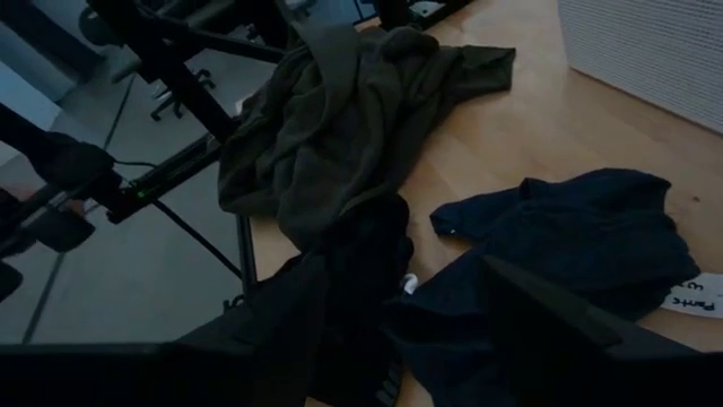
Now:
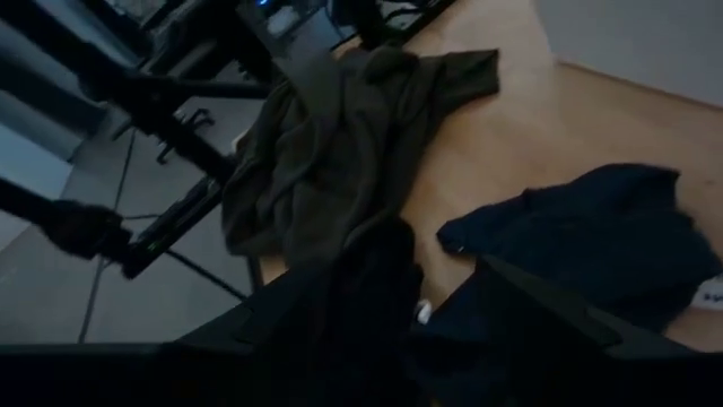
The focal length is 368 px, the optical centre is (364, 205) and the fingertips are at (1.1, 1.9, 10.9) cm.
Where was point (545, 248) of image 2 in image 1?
[536, 235]
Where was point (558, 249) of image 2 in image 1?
[549, 237]
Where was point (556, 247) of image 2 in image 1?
[547, 234]
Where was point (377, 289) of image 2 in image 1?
[368, 257]
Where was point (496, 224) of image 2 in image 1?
[491, 211]
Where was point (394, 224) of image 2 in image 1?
[392, 199]
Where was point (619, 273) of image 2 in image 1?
[603, 264]
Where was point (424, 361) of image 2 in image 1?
[403, 329]
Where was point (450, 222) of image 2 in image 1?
[446, 205]
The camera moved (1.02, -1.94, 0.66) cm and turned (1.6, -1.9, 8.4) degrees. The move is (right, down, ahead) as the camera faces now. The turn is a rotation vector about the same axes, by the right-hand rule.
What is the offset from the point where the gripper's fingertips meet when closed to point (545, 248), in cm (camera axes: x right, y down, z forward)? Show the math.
Same point in image 1: (536, 235)
Lens distortion: small
With the camera's turn undone = (536, 235) rotated by (-1.6, 1.9, -8.4) degrees = (555, 219)
Disparity in y = 219 - 248 = -29 px
Pixels from centre = 219 - 205 = 14 px
Depth = (focal length * move down - pixels from centre * move ahead) / disparity = (368 * (-1.94) - 14 * 0.66) / (-29) = (-713.92 - 9.24) / (-29) = -723.16 / (-29) = 24.9 cm
Right of the camera = (x - centre x) * depth / focal length = (545 - 364) * 24.9 / 368 = 12.2 cm
Down from the camera = (y - centre y) * depth / focal length = (248 - 205) * 24.9 / 368 = 2.9 cm
From the fingertips = (right, down, depth) - fingertips = (12.2, 2.9, 24.9) - (1.1, 1.9, 10.9) = (11.1, 1.0, 14.0) cm
Between the fingers? no
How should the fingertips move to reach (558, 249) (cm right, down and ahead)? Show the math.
Same point in image 1: (549, 237)
Lens distortion: small
With the camera's turn undone = (549, 237) rotated by (-1.6, 1.9, -8.4) degrees = (568, 219)
Disparity in y = 219 - 249 = -30 px
Pixels from centre = 219 - 205 = 14 px
Depth = (focal length * move down - pixels from centre * move ahead) / disparity = (368 * (-1.94) - 14 * 0.66) / (-30) = (-713.92 - 9.24) / (-30) = -723.16 / (-30) = 24.1 cm
Right of the camera = (x - centre x) * depth / focal length = (558 - 364) * 24.1 / 368 = 12.7 cm
Down from the camera = (y - centre y) * depth / focal length = (249 - 205) * 24.1 / 368 = 2.9 cm
From the fingertips = (right, down, depth) - fingertips = (12.7, 2.9, 24.1) - (1.1, 1.9, 10.9) = (11.6, 1.0, 13.2) cm
Between the fingers? no
